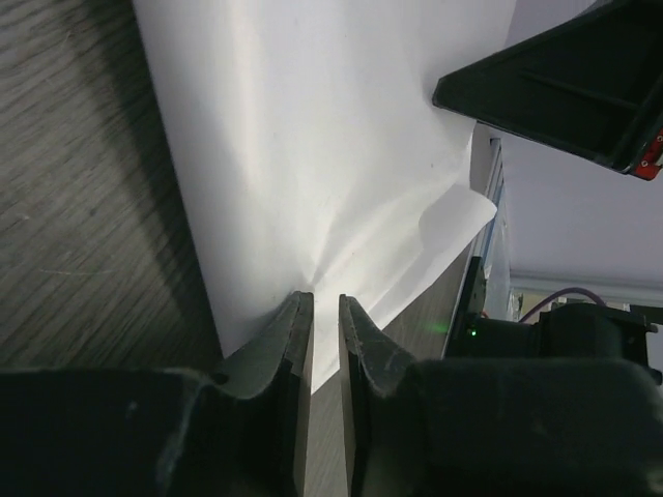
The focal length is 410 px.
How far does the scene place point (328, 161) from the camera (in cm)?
15.4

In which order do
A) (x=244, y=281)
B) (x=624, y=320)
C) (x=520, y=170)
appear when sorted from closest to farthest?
(x=244, y=281), (x=624, y=320), (x=520, y=170)

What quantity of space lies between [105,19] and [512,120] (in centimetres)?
16.3

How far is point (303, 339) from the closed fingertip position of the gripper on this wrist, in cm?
5.2

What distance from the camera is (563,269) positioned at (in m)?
0.68

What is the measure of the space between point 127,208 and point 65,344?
0.110 feet

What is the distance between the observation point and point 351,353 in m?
0.09

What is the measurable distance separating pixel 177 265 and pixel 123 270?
0.02 metres

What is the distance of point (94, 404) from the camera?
32mm

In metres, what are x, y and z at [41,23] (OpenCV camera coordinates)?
(-0.058, -0.045, 0.080)

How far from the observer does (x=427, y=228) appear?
228 millimetres

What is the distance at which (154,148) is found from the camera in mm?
104

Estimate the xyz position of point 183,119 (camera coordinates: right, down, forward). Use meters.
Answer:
(-0.036, -0.032, 0.098)

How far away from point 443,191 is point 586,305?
0.21 metres

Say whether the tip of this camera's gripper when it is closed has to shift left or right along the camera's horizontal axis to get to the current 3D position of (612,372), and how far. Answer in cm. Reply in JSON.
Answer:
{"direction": "right", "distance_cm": 2.8}

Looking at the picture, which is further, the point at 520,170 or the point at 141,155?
the point at 520,170

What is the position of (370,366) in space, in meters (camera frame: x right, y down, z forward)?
(0.007, 0.022, 0.079)

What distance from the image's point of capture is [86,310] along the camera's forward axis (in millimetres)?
92

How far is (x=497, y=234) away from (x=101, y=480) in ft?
1.95

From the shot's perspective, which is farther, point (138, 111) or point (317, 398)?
point (317, 398)

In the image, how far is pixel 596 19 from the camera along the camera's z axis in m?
0.16

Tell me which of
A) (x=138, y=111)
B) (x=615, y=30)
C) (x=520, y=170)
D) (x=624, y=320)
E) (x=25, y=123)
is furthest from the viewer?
(x=520, y=170)

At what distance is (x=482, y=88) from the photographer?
0.607 ft

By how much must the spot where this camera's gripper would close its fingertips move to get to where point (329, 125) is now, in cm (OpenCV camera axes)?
(0.2, -6.4, 0.0)

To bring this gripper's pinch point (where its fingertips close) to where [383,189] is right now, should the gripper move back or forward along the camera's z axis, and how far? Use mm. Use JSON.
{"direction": "forward", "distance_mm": 39}

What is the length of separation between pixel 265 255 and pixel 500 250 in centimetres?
54.3
